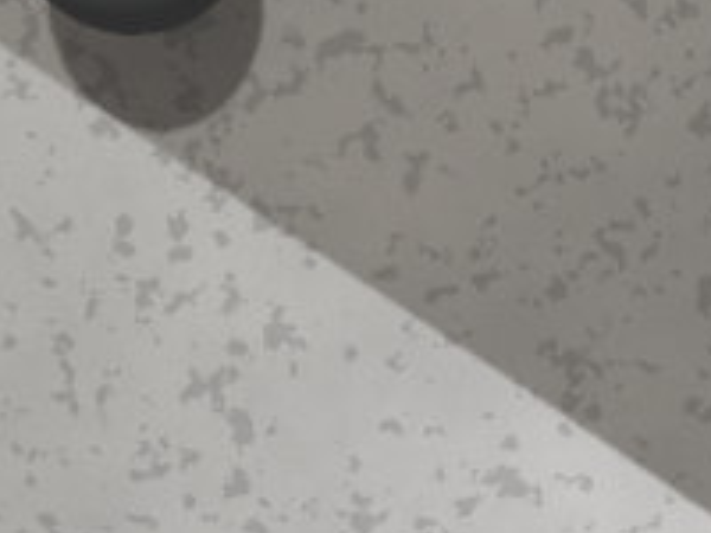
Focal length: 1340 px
1. Need depth of the surface at 193,90 from the camera.
A) 269 millimeters B) 986 millimeters C) 515 millimeters D) 141 millimeters
A) 269 millimeters
2. What's the camera depth reading for the surface at 410,310?
A) 79 millimeters B) 119 millimeters C) 180 millimeters D) 273 millimeters
D) 273 millimeters
3. How far from the camera would you say the surface at 385,225 is?
A) 271 millimeters B) 712 millimeters C) 1156 millimeters D) 439 millimeters
A) 271 millimeters
4. Between the surface at 410,310 and the surface at 385,225, how far is it?
18 millimeters
5. Range to the surface at 261,399?
A) 540 millimeters B) 144 millimeters C) 279 millimeters
C) 279 millimeters
6. The surface at 410,97 and the surface at 261,399: distance?
A) 146 millimeters B) 15 millimeters C) 32 millimeters D) 68 millimeters
D) 68 millimeters
7. I need to know: is the surface at 410,97 over 100 millimeters from the camera?
A) Yes B) No
A) Yes
8. Depth reading at the surface at 143,179?
A) 486 millimeters B) 154 millimeters C) 273 millimeters
C) 273 millimeters
